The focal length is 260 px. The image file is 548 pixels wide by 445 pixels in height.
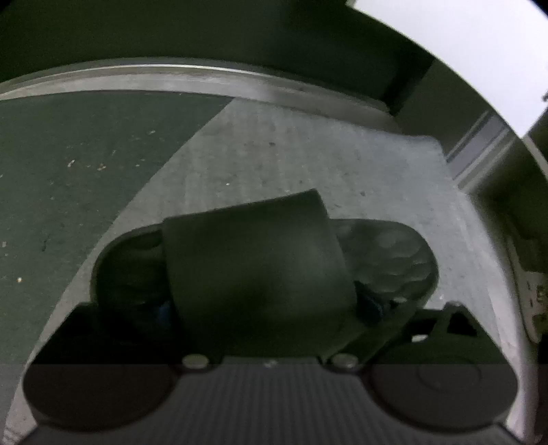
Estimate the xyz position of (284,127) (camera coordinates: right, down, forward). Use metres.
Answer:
(0.013, -0.112, 0.266)

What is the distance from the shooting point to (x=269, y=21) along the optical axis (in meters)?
0.290

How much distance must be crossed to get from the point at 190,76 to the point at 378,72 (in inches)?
12.68

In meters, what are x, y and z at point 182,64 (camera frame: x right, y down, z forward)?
(-0.125, -0.229, 0.282)

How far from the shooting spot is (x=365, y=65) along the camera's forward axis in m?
0.356

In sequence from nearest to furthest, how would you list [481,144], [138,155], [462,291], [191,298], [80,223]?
[191,298], [80,223], [138,155], [462,291], [481,144]

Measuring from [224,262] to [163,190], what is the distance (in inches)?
4.27

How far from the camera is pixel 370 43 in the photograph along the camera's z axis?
318mm

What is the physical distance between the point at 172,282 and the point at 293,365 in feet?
0.209

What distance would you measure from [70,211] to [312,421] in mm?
202

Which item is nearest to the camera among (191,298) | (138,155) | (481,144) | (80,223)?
(191,298)

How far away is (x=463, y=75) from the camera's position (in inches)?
8.30

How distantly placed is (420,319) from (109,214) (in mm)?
198

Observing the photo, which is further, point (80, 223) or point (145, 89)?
point (145, 89)

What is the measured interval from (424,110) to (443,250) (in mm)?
312

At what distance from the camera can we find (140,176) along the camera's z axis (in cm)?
18.4

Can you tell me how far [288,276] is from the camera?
107 mm

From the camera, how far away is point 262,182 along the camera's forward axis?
0.216m

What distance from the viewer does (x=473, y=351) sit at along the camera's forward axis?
54 millimetres

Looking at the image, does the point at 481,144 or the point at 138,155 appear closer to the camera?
the point at 138,155

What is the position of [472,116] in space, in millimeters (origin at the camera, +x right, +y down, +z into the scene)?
(352, -200, 313)

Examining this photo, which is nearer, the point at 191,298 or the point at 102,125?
the point at 191,298

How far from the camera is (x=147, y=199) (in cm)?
17.6
